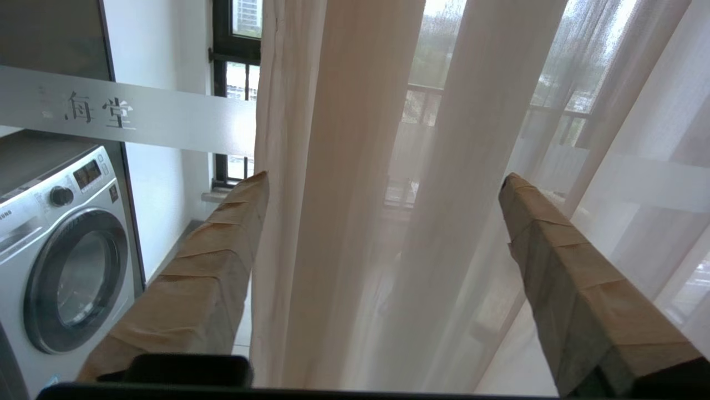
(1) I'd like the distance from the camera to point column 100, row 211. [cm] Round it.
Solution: About 118 cm.
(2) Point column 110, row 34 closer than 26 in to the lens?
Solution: No.
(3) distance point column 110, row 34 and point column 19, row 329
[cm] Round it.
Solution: About 93 cm.
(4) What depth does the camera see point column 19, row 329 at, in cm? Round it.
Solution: About 95 cm.
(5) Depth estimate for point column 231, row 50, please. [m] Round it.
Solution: About 1.77 m.
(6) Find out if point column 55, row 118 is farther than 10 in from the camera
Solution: Yes.
